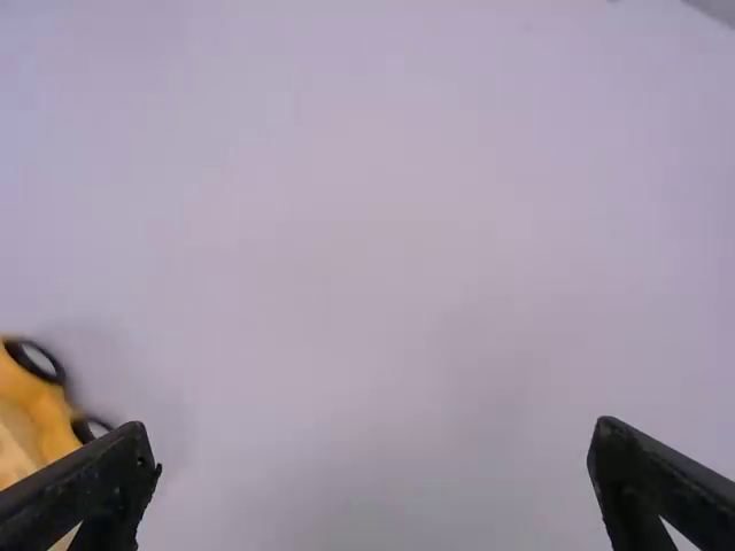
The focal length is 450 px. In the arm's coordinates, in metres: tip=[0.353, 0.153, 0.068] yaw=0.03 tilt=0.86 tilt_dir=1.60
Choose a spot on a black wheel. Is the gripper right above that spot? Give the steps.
Black wheel: at (16, 347)
Going straight down, the gripper lands at: (371, 460)
Error right in the image ≈ -0.148 m
Error up in the image ≈ 0.042 m
Image right, in the arm's axes = (cos(yaw), sin(yaw)) = (cos(0.03), sin(0.03)) = (1.000, 0.030)
Image up, in the arm's axes = (-sin(yaw), cos(yaw)) = (-0.030, 1.000)
Move = error right × image right + error up × image up = -0.148 × (1.000, 0.030) + 0.042 × (-0.030, 1.000) = (-0.149, 0.038) m
New position = tip + move = (0.353, 0.153) + (-0.149, 0.038) = (0.204, 0.191) m
Distance to move = √((-0.149)² + 0.038²) = 0.154 m
Lined up (within 0.02 m)? 0.154 ≥ 0.02, so no
